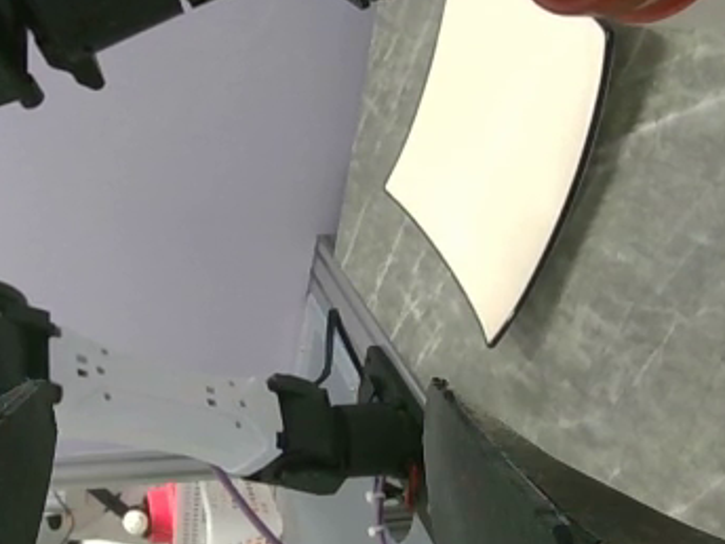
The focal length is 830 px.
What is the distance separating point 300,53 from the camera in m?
0.824

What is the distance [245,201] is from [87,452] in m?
0.362

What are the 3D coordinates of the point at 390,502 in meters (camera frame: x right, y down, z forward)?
(0.024, 0.205, 0.737)

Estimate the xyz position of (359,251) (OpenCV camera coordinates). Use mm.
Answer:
(-5, -20, 838)

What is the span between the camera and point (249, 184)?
2.876ft

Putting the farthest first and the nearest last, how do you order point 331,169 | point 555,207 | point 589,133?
point 331,169 → point 555,207 → point 589,133

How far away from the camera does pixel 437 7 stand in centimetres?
68.7

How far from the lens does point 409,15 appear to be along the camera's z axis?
2.411 ft

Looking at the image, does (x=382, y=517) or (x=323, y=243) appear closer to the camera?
(x=382, y=517)

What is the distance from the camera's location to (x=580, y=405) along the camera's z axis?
51.1cm

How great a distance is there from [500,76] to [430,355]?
23.7 cm

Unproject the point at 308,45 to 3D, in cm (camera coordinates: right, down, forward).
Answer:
(-5.5, -22.3, 82.3)

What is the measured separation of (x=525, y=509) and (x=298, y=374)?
0.932 meters

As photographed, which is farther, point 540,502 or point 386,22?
point 386,22

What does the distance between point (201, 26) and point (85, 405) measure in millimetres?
411

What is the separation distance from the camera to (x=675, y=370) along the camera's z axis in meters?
0.441

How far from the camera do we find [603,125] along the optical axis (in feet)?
1.625

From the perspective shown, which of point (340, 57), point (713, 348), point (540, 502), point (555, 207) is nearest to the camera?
point (540, 502)

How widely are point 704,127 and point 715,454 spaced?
0.158 m

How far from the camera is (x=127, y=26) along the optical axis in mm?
296

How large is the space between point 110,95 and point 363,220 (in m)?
0.274

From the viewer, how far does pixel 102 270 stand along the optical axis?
0.865 metres
